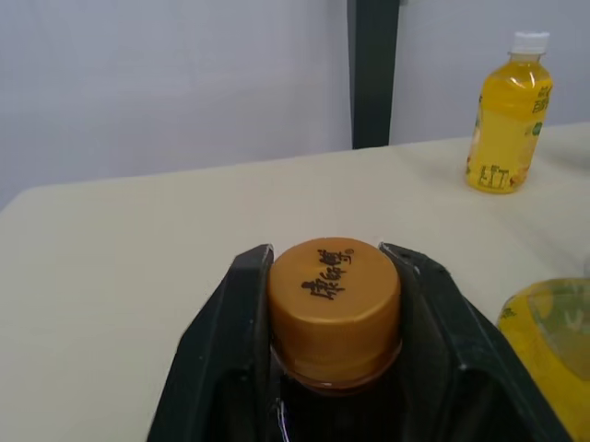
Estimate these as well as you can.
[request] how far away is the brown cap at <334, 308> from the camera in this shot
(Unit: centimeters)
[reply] around 7.3 centimeters
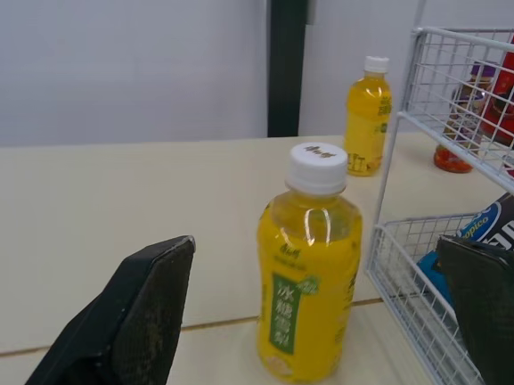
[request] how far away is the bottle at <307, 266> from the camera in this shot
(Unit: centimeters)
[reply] around 17.5 centimeters
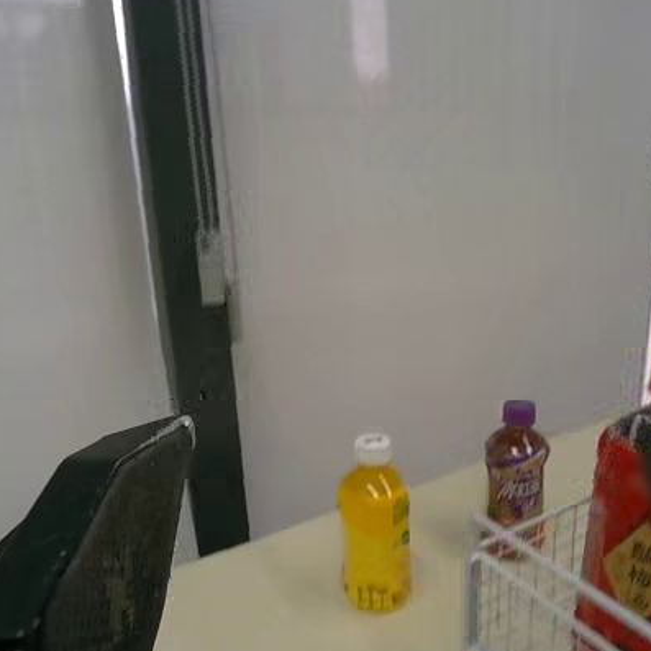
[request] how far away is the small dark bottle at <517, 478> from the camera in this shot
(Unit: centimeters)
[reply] around 58.0 centimeters
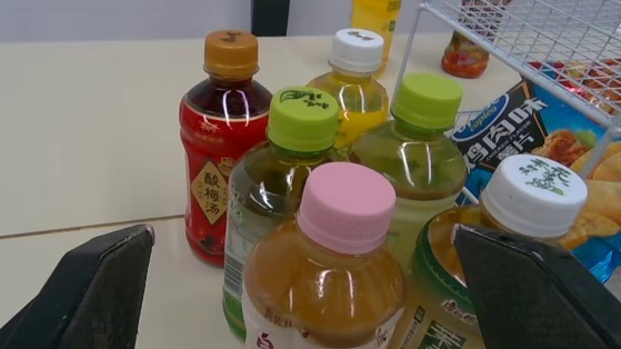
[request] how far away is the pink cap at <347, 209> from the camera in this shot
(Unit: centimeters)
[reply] around 13.4 centimeters
